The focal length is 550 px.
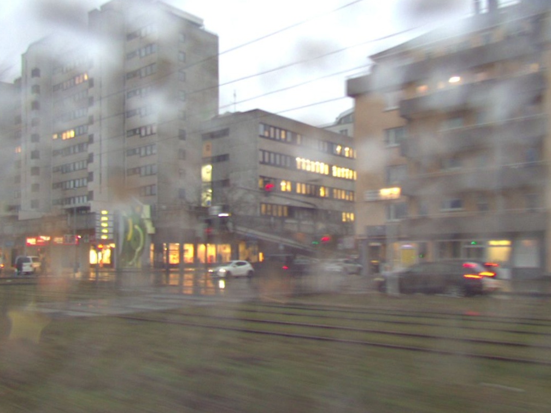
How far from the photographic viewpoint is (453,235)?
37.7 m

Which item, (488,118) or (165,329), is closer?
(165,329)

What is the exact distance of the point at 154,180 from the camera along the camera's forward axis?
74644 mm

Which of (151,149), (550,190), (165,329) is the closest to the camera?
(165,329)

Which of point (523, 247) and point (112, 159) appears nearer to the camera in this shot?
point (523, 247)

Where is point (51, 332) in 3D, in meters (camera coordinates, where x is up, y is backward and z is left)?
(-2.51, -10.93, 4.60)

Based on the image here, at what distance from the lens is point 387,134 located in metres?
42.0

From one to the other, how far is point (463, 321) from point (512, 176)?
2457cm

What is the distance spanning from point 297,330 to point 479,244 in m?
29.3

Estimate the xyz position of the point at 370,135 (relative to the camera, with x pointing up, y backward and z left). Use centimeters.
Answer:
(531, -4264, -725)

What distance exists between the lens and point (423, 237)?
3935 cm

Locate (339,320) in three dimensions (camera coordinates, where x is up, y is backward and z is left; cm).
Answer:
(-265, -1287, -150)

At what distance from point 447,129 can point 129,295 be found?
1019 inches

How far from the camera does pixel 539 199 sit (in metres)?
34.7

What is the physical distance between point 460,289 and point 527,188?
17770 millimetres

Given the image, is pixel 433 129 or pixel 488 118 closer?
pixel 488 118

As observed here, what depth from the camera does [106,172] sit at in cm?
7801

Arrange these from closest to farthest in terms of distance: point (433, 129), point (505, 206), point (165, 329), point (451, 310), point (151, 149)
point (165, 329) < point (451, 310) < point (505, 206) < point (433, 129) < point (151, 149)

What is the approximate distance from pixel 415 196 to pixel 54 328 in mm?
31577

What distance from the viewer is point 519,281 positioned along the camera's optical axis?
113ft

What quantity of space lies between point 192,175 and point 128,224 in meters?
23.3

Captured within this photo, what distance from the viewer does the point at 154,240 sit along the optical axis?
6433 cm

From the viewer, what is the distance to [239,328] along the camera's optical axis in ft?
38.8
